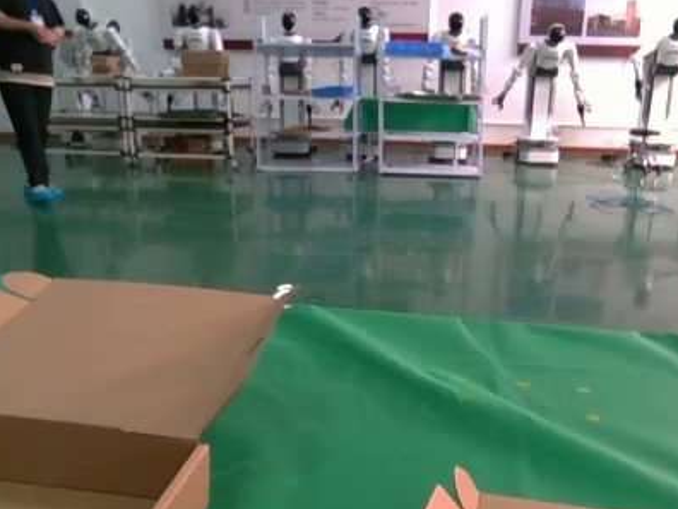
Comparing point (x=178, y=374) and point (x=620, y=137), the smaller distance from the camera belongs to point (x=178, y=374).
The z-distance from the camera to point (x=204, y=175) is 5.45 m.
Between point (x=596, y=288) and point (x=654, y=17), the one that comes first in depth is point (x=596, y=288).
